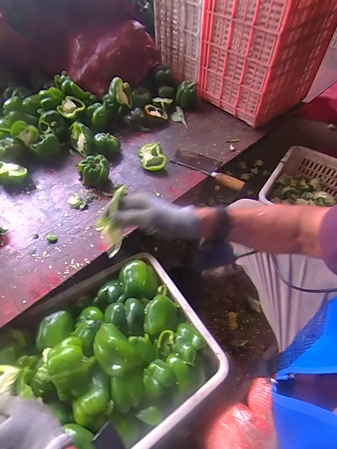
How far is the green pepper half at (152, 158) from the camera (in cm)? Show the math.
Opposite edges: (138, 156), (166, 156)
True span ≈ 8.6 cm
Apparent span = 166 − 138 = 28 px
Focal length ≈ 260 px
Distance = focal length × true span / apparent span = 260 × 8.6 / 28 = 79.9 cm
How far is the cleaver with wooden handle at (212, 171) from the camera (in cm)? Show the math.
Opposite edges: (175, 151), (245, 183)
True span ≈ 23.9 cm
Apparent span = √((245 − 175)² + (183 − 151)²) = 77 px
Distance = focal length × true span / apparent span = 260 × 23.9 / 77 = 80.7 cm
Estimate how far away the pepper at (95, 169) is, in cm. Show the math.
Opposite edges: (97, 154), (98, 189)
True span ≈ 10.0 cm
Apparent span = √((98 − 97)² + (189 − 154)²) = 35 px
Distance = focal length × true span / apparent span = 260 × 10.0 / 35 = 74.3 cm
